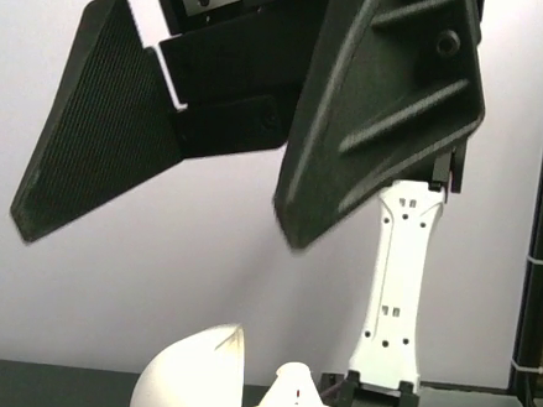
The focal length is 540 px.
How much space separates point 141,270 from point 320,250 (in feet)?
0.888

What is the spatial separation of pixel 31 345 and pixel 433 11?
86.5 centimetres

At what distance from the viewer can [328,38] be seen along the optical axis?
11.6 cm

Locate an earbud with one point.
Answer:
(295, 391)

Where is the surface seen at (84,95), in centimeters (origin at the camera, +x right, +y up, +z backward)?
(-6.0, 3.5, -17.7)

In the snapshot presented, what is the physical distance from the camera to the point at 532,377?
762mm

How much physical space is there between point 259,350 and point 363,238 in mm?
233

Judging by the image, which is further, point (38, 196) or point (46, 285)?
point (46, 285)

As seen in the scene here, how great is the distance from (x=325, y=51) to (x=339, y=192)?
3.0 centimetres

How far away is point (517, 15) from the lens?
719 millimetres

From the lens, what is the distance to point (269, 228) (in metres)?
0.790

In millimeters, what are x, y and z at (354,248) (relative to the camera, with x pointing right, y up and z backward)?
(122, -65, -785)

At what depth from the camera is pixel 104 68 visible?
0.183 m

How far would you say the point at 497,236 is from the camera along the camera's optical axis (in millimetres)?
764

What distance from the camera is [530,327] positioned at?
0.757 metres

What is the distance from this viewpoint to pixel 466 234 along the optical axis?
2.517 ft

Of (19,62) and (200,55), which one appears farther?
(19,62)

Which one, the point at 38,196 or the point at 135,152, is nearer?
the point at 38,196
